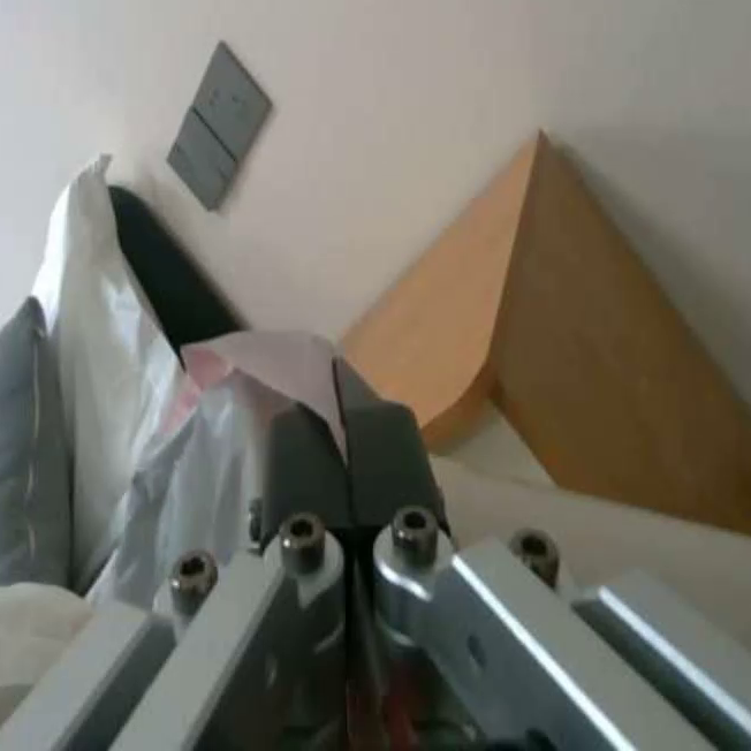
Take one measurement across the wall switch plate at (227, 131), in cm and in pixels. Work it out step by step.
Actual span: about 9.6 cm
Edges: (187, 113), (252, 142)
Apparent span = sqrt((252 - 187)^2 + (142 - 113)^2) = 71 px
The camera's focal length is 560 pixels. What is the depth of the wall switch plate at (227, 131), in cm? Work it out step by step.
Distance = focal length * actual span / apparent span = 560 * 9.6 / 71 = 75.7 cm
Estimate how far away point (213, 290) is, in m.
0.858
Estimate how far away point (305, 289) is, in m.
0.783
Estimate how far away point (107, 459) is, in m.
0.745
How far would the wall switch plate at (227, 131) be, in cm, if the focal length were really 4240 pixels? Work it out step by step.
Distance = focal length * actual span / apparent span = 4240 * 9.6 / 71 = 573.3 cm
